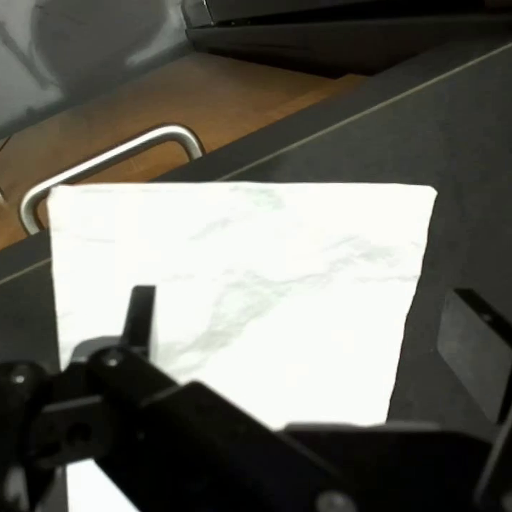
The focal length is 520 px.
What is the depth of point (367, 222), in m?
0.200
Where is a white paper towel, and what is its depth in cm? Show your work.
Location: (280, 264)
Edges: (56, 304), (409, 306)
Span in pixels = √((409 − 56)² + (306 − 304)²) = 353 px
Physical span ≈ 14.3 cm
Distance = focal length × physical span / span in pixels = 520 × 14.3 / 353 = 21.1 cm
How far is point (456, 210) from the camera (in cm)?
21.3
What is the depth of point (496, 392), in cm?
13.2
